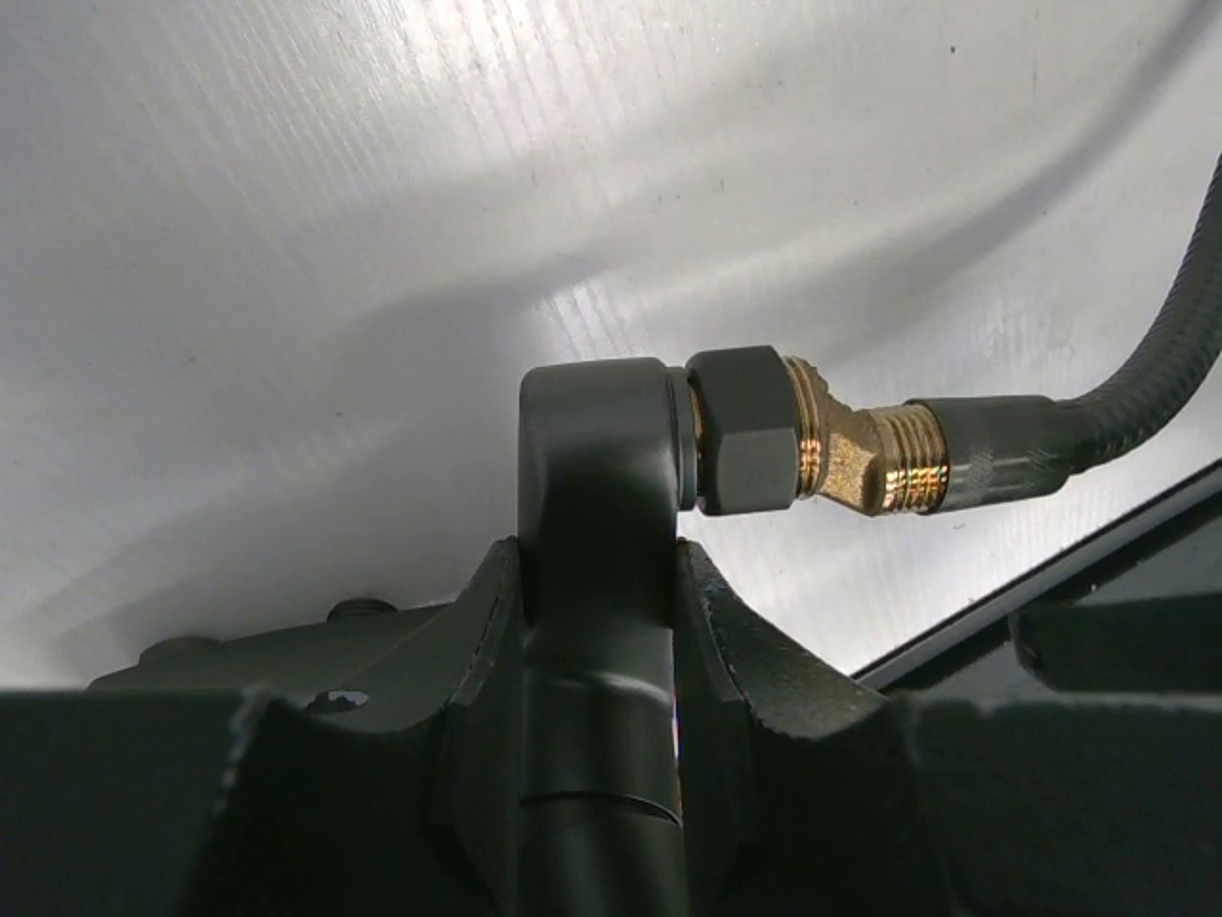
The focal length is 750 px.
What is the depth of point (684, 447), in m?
0.123
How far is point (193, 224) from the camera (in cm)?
13.7
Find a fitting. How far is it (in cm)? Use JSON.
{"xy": [875, 459], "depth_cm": 12.6}
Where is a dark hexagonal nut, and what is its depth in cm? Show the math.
Location: (745, 390)
Opposite edges: (738, 348), (754, 510)
Apparent span = √((754 − 738)² + (510 − 348)²) = 163 px
Real span ≈ 2.7 cm
Distance from the camera = focal length × real span ÷ apparent span = 750 × 2.7 ÷ 163 = 12.4 cm
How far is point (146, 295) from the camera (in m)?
0.141
